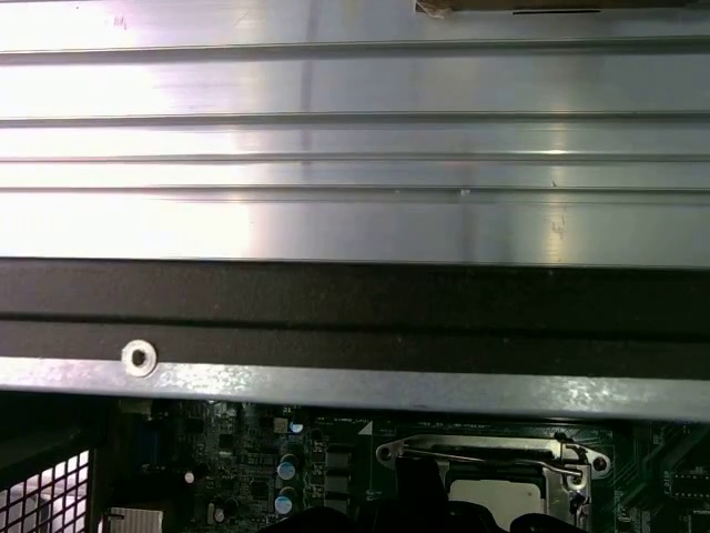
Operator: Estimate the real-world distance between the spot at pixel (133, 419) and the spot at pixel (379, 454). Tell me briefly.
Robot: roughly 0.115 m
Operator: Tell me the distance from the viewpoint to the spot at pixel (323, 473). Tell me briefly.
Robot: Around 0.199 m.
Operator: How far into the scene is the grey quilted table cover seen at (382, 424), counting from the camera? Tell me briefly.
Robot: I can't answer that: there isn't a grey quilted table cover in the photo.
